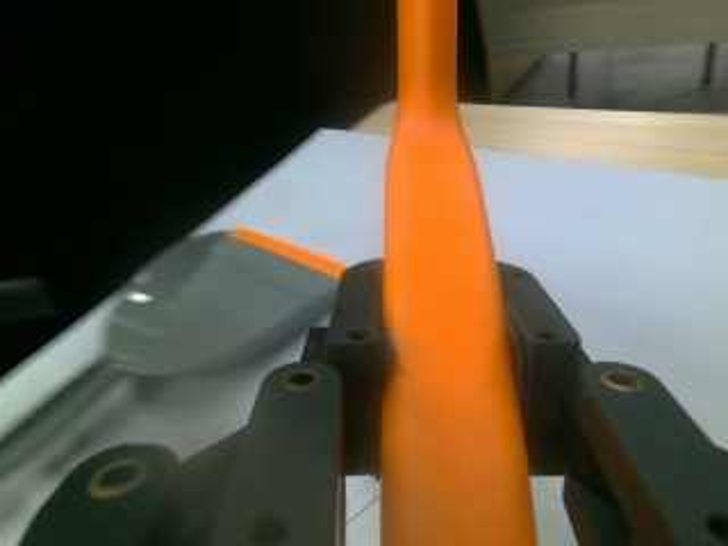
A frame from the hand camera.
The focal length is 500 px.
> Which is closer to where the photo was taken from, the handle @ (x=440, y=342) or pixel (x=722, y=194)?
Pretty sure it's the handle @ (x=440, y=342).
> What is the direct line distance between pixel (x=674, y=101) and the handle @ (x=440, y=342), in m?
My estimate is 1.768 m.
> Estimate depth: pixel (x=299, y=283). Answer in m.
0.363 m, roughly.
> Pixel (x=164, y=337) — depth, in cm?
It's 37.8 cm away.
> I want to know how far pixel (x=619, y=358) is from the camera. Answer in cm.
Roughly 22.5 cm.
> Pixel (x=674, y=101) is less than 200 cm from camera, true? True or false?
true
